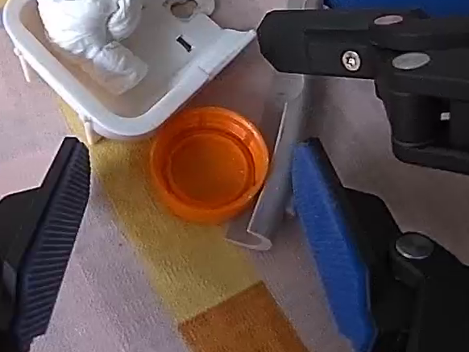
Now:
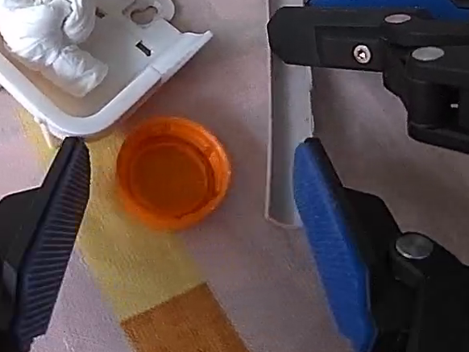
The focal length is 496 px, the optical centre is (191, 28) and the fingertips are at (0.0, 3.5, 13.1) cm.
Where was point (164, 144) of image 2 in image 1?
[205, 138]
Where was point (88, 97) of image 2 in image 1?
[126, 95]
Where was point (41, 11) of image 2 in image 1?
[87, 5]
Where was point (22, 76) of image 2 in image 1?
[67, 72]
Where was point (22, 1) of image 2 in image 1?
out of view
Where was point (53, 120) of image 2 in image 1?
[99, 119]
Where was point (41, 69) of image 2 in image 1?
[81, 63]
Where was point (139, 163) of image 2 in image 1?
[178, 159]
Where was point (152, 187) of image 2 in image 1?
[193, 183]
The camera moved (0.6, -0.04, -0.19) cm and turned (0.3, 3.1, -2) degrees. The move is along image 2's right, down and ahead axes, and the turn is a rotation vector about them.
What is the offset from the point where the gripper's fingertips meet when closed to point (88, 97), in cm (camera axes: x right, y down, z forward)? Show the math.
Same point in image 1: (126, 95)
Lens distortion: too large to triangulate
Depth by eye ~ 13.1 cm
Right of the camera = (x - centre x) * depth / focal length = (88 - 191) * 13.1 / 496 = -2.7 cm
Down from the camera = (y - centre y) * depth / focal length = (97 - 28) * 13.1 / 496 = 1.8 cm
Offset = (right, down, depth) - fingertips = (-2.7, 1.8, 13.1) - (0.0, 3.5, 13.1) = (-2.7, -1.7, 0.0) cm
Would the fingertips close on that exact spot? maybe
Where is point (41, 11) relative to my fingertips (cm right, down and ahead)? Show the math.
Same point in image 1: (87, 5)
Lens distortion: too large to triangulate
Depth by eye ~ 13.0 cm
Right of the camera ~ -4.1 cm
Down from the camera ~ -0.5 cm
Offset = (right, down, depth) - fingertips = (-4.1, -0.5, 13.0) - (0.0, 3.5, 13.1) = (-4.1, -4.0, -0.1) cm
Would the fingertips close on that exact spot? no
